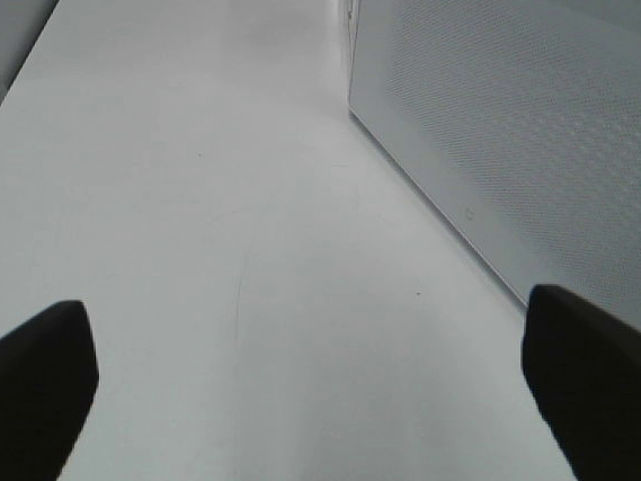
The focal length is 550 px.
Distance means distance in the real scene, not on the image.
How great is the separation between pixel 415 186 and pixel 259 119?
16.6cm

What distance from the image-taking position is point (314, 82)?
58.0 cm

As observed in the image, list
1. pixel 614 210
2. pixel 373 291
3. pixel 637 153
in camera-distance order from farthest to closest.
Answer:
pixel 373 291 > pixel 614 210 > pixel 637 153

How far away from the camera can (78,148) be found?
507 millimetres

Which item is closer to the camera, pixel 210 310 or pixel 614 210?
pixel 614 210

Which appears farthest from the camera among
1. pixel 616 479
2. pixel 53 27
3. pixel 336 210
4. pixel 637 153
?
pixel 53 27

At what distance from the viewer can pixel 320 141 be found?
0.525 metres

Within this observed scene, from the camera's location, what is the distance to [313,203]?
1.569 ft

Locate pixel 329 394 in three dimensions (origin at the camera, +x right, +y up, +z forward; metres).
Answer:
(0.006, -0.102, 0.376)

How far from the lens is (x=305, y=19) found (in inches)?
25.67

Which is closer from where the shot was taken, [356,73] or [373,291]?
[373,291]

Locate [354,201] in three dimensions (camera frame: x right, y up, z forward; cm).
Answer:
(2.9, 3.4, 48.2)

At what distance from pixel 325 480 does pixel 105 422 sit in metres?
0.142

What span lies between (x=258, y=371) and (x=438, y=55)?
255mm

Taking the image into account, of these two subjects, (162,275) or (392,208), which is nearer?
(162,275)

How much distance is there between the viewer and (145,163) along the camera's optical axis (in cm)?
49.8

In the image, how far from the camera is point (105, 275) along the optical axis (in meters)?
0.425

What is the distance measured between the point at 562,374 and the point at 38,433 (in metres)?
0.097

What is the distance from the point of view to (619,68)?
0.278 meters

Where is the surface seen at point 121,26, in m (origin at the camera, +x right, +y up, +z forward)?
(-0.228, 0.245, 0.627)

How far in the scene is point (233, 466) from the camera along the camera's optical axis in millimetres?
346

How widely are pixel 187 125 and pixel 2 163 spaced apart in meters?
0.164

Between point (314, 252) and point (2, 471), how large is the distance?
36.1 cm
